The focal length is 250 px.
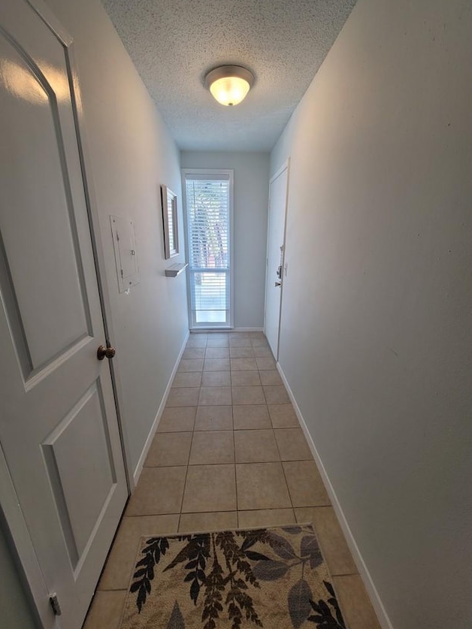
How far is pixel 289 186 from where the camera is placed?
2243 millimetres

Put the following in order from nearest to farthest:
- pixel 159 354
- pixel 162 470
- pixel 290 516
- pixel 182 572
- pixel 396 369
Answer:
pixel 396 369
pixel 182 572
pixel 290 516
pixel 162 470
pixel 159 354

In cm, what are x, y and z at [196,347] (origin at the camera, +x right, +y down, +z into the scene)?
(-52, 44, 333)

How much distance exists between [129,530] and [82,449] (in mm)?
659

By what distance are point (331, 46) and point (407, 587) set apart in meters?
2.40

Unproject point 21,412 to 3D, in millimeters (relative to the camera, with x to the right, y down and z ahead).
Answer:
(-567, 261, 672)

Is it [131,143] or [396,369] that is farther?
[131,143]

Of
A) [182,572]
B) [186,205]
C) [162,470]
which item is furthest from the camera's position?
[186,205]

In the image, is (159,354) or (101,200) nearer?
(101,200)

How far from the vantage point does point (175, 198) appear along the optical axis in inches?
110

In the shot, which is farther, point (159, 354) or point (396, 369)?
point (159, 354)

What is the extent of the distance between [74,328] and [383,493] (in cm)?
129

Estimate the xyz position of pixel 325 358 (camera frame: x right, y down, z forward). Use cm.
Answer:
(53, 26, 150)

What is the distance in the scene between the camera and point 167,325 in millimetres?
2418

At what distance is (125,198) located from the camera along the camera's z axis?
1.39 m

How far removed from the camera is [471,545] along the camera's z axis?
0.59 metres

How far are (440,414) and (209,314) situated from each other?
3307mm

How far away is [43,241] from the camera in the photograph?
0.75 m

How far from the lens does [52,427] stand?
2.60 feet

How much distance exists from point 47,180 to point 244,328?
3.24 metres

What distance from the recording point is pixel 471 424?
597 mm

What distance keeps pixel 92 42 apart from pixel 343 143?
3.89 ft

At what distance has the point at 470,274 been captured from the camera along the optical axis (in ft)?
1.96
